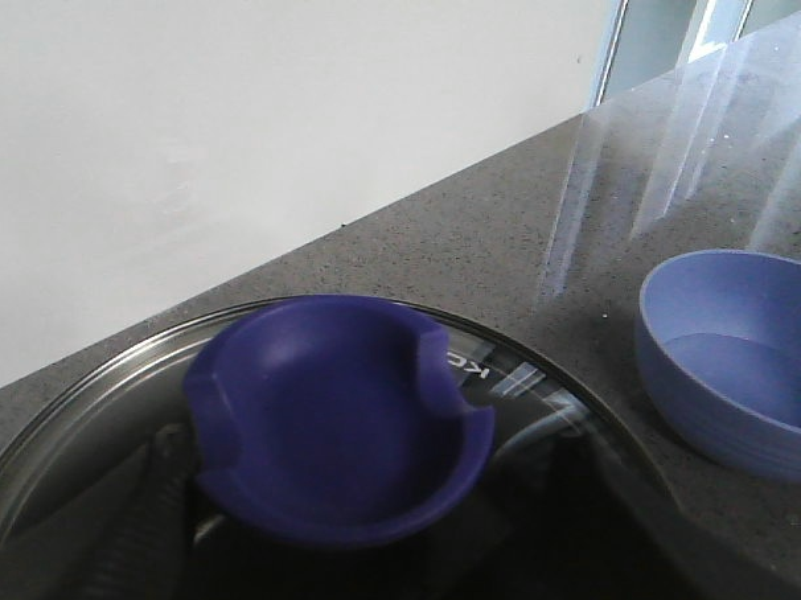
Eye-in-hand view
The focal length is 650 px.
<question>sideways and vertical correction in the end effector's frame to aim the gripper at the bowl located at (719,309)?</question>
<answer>right by 21.2 centimetres; down by 7.9 centimetres</answer>
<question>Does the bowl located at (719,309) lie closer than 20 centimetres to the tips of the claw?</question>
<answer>no</answer>
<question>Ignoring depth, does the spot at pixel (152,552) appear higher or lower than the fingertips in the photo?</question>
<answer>lower</answer>
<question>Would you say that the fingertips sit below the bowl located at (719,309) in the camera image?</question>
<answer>yes</answer>
